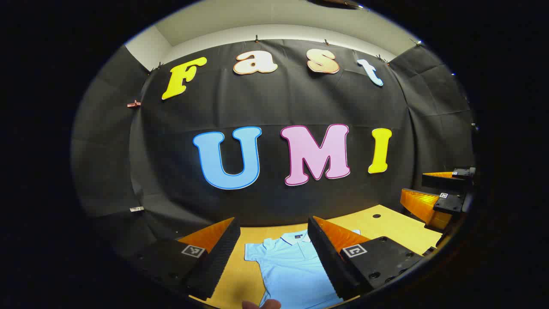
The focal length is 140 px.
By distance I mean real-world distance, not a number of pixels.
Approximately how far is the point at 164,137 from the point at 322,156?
830 mm

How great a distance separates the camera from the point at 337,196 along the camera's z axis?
642mm

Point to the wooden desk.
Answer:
(394,225)

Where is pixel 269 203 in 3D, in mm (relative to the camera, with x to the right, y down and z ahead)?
(-21, 258, 641)

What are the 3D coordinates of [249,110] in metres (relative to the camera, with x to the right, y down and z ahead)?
(-0.108, -0.242, 0.589)

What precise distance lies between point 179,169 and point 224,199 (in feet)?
0.966

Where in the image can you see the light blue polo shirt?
(291, 268)

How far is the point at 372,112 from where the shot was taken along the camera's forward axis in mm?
580

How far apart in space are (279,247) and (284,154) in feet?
1.635

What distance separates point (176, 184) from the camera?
0.586 meters

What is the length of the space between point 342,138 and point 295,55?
58.2 centimetres

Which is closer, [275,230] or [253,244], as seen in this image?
[253,244]

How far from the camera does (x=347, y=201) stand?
2.108ft

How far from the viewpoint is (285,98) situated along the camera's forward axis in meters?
0.591

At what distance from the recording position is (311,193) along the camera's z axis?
2.088 ft

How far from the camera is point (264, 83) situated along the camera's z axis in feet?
1.915

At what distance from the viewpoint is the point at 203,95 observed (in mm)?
574
